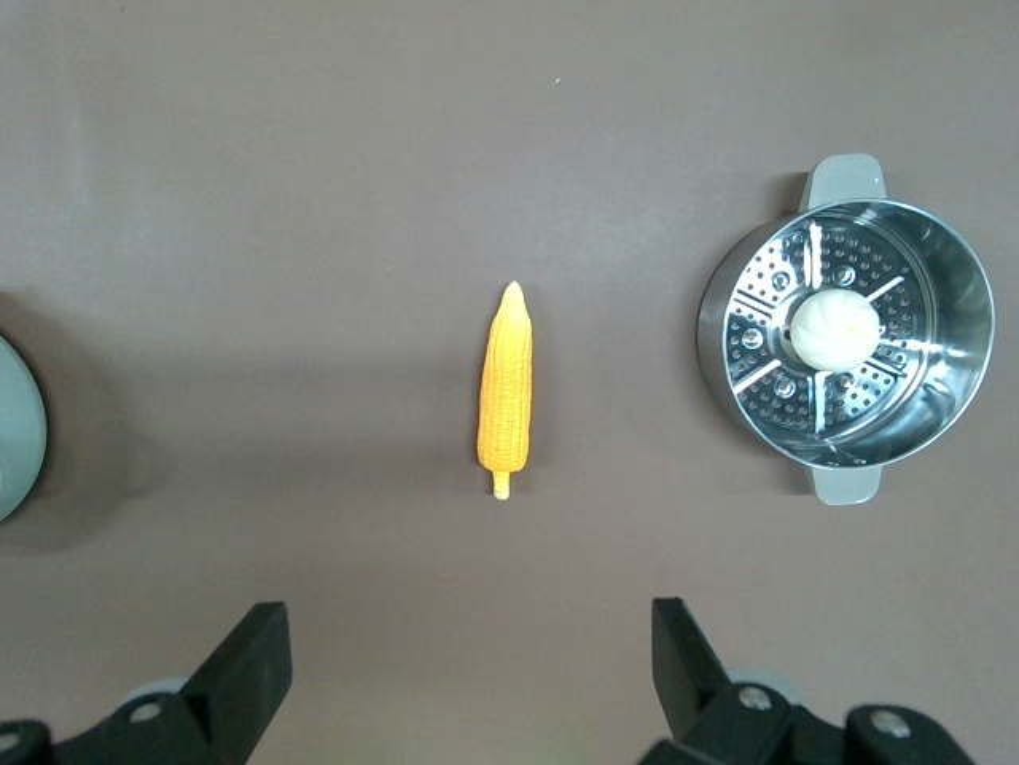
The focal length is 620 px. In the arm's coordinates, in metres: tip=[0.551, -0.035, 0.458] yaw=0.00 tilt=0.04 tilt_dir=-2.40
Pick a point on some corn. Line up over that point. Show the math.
Corn: at (503, 413)
Where the gripper would land: (509, 385)
Error right in the picture ~ -0.006 m
Error up in the picture ~ -0.026 m
Picture right, in the arm's axes = (cos(yaw), sin(yaw)) = (cos(0.00), sin(0.00)) = (1.000, 0.000)
Picture up, in the arm's axes = (-sin(yaw), cos(yaw)) = (0.000, 1.000)
Move = error right * picture right + error up * picture up = -0.006 * (1.000, 0.000) + (-0.026) * (0.000, 1.000) = (-0.006, -0.026) m
Target = tip + move = (0.551, -0.035) + (-0.006, -0.026) = (0.545, -0.061) m
Distance to move = sqrt((-0.006)**2 + (-0.026)**2) = 0.027 m
Lined up before the move (within 0.02 m)? 0.027 >= 0.02, so no
